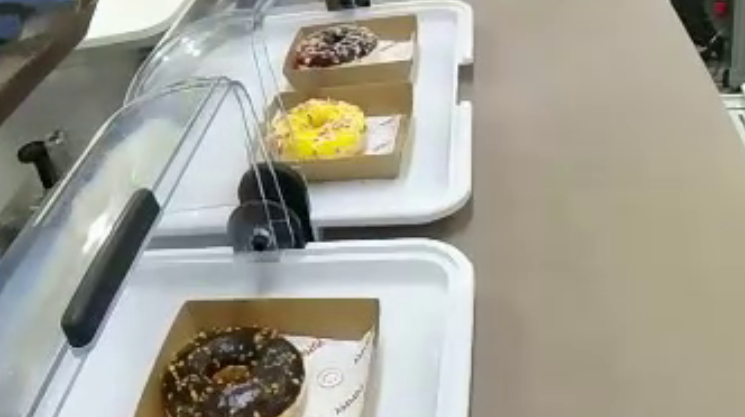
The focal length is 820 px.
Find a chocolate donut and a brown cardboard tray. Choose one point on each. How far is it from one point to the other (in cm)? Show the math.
Chocolate donut: pixel (346, 43), depth ≈ 86.3 cm
Brown cardboard tray: pixel (391, 61), depth ≈ 82.4 cm
Offset across the image ≈ 5.5 cm
Depth offset = 86.3 − 82.4 = 3.9 cm
Total distance = √(offset across the image² + depth offset²) = √(5.5² + 3.9²) = 6.7 cm
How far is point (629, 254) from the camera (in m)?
0.585
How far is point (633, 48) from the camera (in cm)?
84.5
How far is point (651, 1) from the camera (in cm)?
93.9
